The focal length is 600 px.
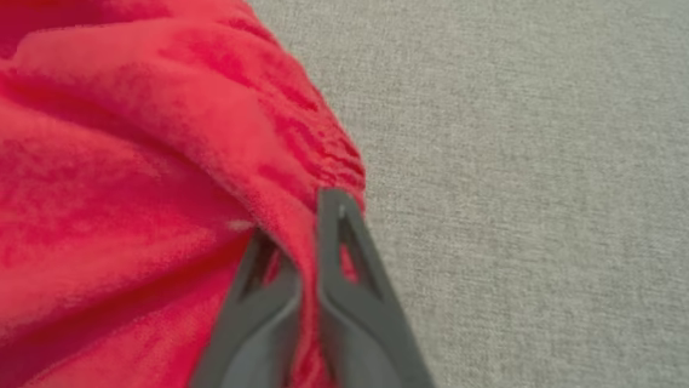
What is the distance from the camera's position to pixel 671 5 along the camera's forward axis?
11.99 inches

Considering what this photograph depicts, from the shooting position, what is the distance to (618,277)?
190mm

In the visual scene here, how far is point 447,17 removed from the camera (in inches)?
10.69

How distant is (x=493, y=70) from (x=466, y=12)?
4.5cm

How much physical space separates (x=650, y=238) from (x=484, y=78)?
85 mm

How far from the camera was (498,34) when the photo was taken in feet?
0.872

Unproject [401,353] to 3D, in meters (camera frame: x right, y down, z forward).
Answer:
(0.007, 0.019, 0.072)

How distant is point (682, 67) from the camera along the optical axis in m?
0.266

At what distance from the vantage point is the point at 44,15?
16.3 centimetres

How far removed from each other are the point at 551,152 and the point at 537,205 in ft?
0.090

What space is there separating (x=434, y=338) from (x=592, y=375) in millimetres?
43

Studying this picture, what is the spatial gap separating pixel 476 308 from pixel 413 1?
159 mm

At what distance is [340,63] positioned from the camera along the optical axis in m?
0.239

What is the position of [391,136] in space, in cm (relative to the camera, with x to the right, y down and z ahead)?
(1.7, -2.1, 21.6)

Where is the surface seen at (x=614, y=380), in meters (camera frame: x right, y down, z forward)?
(0.073, 0.050, 0.170)

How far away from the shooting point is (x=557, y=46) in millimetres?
264

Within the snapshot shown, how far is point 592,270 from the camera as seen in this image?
0.191m
